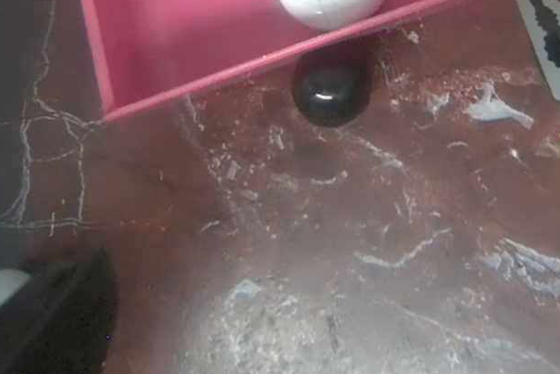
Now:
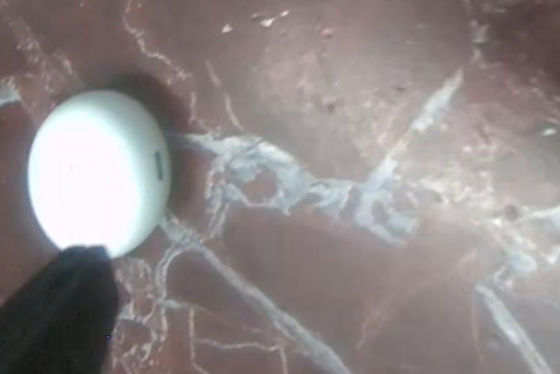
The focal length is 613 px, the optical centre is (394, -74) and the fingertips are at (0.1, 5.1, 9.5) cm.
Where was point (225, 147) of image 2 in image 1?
out of view
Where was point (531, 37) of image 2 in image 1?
[266, 338]
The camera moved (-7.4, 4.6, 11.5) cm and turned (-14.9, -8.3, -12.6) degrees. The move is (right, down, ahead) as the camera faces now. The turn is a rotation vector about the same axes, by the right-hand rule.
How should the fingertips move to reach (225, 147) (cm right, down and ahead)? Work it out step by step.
In image 1: out of view, so can't triangulate
Depth by eye ≈ 19.8 cm
Right of the camera ≈ -5.5 cm
Down from the camera ≈ 6.7 cm
Offset = (right, down, depth) − fingertips = (-5.5, 6.7, 19.8) − (0.1, 5.1, 9.5) = (-5.6, 1.6, 10.3) cm
Between the fingers? no
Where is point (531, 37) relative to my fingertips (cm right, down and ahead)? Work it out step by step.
In image 1: (266, 338)
Lens distortion: small
Without the rotation = (266, 338) rotated by (14.9, 8.3, 12.6) degrees = (308, 109)
Parallax in x = 308 − 531 = -223 px
Pixels from centre = 308 − 394 = -86 px
Depth = (focal length × move right − pixels from centre × move ahead) ÷ parallax = (613 × (-7.4) − (-86) × 11.5) ÷ (-223) = (-4536.2 − (-989)) ÷ (-223) = -3547.2 ÷ (-223) = 15.9 cm
Right of the camera ≈ 3.6 cm
Down from the camera ≈ 2.7 cm
Offset = (right, down, depth) − fingertips = (3.6, 2.7, 15.9) − (0.1, 5.1, 9.5) = (3.5, -2.4, 6.4) cm
Between the fingers? no
